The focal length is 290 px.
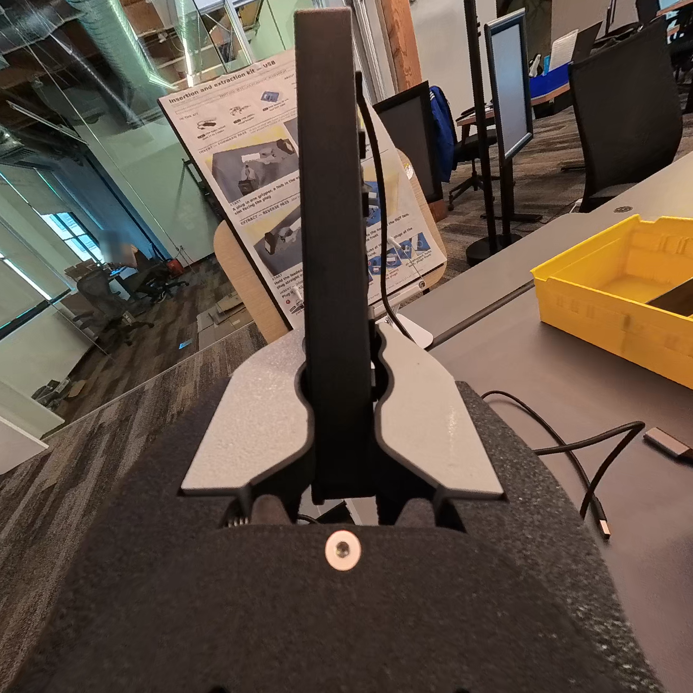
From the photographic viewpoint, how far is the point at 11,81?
136.94 inches

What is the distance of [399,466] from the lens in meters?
0.068

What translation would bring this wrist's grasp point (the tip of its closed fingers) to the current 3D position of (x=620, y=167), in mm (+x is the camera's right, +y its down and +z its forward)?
(1021, -657, 938)

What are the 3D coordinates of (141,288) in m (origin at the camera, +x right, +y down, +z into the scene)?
(-3.503, -0.985, 4.973)

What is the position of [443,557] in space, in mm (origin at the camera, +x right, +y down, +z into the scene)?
(16, 35, 49)

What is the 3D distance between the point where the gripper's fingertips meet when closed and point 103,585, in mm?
114

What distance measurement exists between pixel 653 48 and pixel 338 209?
1.765 meters

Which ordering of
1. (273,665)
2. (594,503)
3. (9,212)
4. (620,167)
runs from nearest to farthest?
(273,665) < (594,503) < (620,167) < (9,212)

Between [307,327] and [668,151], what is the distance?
1794mm

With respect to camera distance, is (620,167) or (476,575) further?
(620,167)

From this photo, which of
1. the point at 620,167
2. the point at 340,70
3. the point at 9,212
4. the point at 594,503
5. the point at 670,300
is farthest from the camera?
the point at 9,212

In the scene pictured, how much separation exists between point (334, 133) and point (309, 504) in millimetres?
428

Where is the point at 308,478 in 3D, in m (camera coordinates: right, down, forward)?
(-0.010, 0.034, 0.076)

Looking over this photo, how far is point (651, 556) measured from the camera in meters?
0.257

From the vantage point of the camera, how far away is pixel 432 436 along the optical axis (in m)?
0.075

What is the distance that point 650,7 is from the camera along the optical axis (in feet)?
9.148

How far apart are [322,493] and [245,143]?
0.509m

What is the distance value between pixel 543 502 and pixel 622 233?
636 millimetres

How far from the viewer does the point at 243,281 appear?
0.440 meters

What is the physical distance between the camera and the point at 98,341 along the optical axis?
171.85 inches

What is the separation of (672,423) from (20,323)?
5.208 meters

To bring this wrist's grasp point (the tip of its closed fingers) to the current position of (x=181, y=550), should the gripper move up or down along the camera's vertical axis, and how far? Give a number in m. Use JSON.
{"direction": "down", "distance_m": 0.044}

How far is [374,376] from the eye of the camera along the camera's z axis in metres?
0.107

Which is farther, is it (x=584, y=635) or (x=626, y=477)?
(x=626, y=477)

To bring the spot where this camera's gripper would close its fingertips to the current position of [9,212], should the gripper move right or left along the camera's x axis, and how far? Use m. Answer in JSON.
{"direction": "left", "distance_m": 5.061}

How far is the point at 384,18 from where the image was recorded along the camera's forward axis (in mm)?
2249

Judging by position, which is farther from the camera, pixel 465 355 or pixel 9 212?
pixel 9 212
